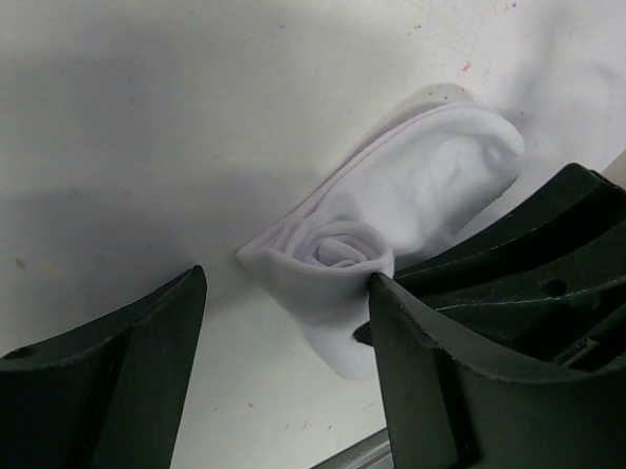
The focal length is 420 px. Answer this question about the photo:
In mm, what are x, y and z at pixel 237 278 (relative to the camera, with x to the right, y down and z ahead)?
(-30, 17, 164)

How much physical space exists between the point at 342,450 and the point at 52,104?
26.7 centimetres

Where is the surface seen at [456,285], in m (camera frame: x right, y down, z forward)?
(0.065, 0.023, 0.190)

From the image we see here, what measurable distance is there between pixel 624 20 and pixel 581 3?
7.3cm

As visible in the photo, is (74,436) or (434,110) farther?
(434,110)

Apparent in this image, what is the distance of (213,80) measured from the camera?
12.7 centimetres

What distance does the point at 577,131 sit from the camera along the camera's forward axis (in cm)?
31.4

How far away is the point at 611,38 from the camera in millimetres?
287

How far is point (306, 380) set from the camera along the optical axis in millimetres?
222

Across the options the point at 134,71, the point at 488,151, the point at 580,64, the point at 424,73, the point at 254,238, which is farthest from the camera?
the point at 580,64

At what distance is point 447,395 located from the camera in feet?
0.23

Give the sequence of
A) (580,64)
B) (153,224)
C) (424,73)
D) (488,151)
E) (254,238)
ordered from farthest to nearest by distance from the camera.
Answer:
1. (580,64)
2. (488,151)
3. (424,73)
4. (254,238)
5. (153,224)

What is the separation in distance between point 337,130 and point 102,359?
0.12 meters

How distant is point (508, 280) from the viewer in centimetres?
17.2

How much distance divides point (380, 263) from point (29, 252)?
11.3 cm

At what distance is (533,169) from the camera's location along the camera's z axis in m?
0.29

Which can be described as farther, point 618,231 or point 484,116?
point 484,116

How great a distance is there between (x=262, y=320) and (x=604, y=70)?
304mm

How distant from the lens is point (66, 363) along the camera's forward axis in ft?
0.21

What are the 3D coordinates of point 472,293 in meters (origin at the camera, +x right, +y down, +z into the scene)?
(0.066, 0.024, 0.172)

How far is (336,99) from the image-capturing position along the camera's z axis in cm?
16.0
